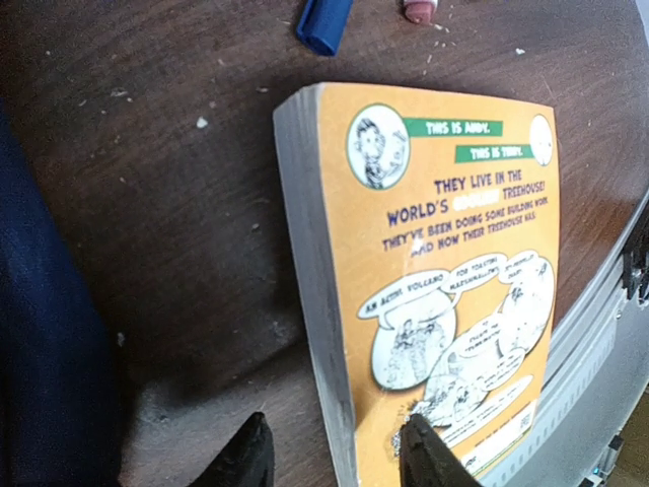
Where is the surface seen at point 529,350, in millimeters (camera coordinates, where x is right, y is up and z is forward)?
(98, -48, 147)

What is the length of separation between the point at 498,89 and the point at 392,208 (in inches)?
4.13

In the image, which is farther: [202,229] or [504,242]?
[504,242]

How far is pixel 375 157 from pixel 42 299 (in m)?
0.092

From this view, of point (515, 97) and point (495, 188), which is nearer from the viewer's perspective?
point (495, 188)

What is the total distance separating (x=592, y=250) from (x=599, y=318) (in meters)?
0.081

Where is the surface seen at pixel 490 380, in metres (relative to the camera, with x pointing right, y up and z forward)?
(0.070, -0.057, 0.135)

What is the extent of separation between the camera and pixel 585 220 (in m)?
0.200

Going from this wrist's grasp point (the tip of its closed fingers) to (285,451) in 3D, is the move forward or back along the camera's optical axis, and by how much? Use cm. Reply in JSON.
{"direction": "forward", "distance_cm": 3.4}

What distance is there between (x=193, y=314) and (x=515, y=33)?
203 mm

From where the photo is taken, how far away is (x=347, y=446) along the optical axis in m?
0.109

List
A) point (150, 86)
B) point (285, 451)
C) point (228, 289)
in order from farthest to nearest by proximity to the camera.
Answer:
point (285, 451) > point (228, 289) > point (150, 86)

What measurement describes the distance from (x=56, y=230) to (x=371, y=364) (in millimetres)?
98

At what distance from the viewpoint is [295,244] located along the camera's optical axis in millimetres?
105

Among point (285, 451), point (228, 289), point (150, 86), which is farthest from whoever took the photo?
point (285, 451)

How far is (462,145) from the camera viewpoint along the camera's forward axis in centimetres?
10.1

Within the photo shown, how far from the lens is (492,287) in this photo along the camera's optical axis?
12.1 cm

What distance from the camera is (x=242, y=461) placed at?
6.6 centimetres

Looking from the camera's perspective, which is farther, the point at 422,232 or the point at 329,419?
the point at 329,419

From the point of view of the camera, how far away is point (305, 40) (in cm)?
9.6

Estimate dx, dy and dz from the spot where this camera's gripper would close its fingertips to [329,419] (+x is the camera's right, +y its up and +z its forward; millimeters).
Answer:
(-3, -12, 30)

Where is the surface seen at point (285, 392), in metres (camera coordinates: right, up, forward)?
(-0.018, -0.053, 0.122)

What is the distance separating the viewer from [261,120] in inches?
3.94

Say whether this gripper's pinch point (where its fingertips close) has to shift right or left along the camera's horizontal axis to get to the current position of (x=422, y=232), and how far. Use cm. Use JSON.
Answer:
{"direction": "right", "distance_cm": 2.5}

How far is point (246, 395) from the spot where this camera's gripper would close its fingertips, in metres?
0.040

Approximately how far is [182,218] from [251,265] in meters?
0.027

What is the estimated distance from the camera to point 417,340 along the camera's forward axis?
0.354ft
